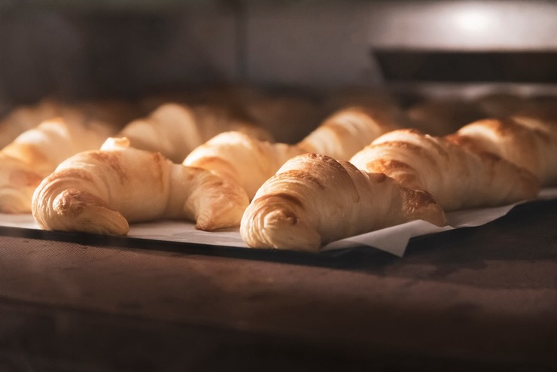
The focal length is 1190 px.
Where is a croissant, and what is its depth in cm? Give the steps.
Location: (132, 192)
Endpoints: (35, 192), (247, 196)
Size in the image = √((247 - 35)² + (196 - 192)²) = 212 px
Physical size ≈ 13.0 cm
Distance = focal length · physical size / size in the image = 1190 · 13.0 / 212 = 73.0 cm
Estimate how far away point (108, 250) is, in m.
0.661
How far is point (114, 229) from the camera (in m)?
0.685
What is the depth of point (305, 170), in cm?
67.6
